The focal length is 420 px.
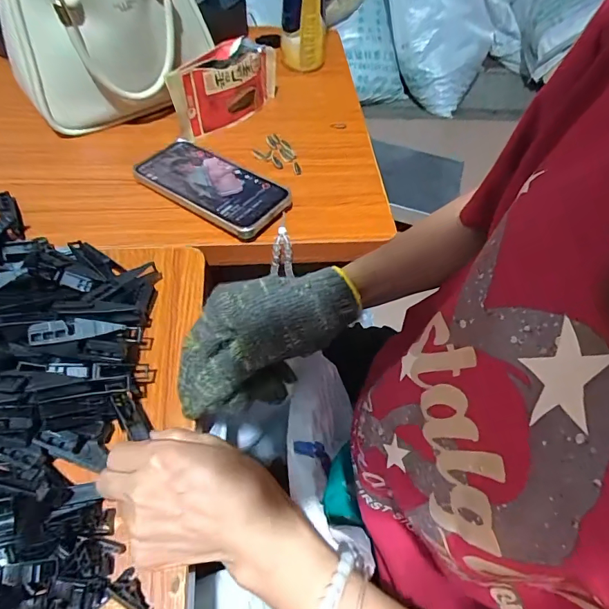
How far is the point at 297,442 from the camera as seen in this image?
0.313 m

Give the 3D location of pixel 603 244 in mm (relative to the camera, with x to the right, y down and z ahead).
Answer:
(100, -20, 139)

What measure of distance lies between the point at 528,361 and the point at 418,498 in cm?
10.1

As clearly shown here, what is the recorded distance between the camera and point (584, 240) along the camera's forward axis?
0.148 metres

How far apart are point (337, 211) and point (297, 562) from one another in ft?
1.154

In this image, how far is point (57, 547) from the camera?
9.94 inches

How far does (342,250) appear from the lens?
0.453 meters

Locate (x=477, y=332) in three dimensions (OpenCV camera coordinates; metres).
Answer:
(0.077, 0.013, 0.185)

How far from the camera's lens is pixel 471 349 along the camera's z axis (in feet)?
0.617

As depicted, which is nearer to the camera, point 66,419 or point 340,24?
point 66,419

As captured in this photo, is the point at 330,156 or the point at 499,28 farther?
the point at 499,28

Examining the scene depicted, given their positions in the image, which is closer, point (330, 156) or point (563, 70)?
point (563, 70)

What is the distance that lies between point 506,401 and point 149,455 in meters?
0.187

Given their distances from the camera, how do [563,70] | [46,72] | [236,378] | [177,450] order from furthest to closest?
[46,72] > [236,378] > [177,450] > [563,70]

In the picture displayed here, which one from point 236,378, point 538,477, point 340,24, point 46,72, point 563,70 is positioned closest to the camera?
point 538,477

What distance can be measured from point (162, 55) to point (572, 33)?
1.813 metres

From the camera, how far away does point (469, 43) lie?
1554 mm

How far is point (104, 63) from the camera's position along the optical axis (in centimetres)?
46.9

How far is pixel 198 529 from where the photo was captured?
23.0 cm

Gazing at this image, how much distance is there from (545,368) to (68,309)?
0.332 metres

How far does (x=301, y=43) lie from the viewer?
610 millimetres

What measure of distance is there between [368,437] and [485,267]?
133 millimetres

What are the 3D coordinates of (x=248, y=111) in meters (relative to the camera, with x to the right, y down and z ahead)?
(-0.071, -0.247, 0.559)
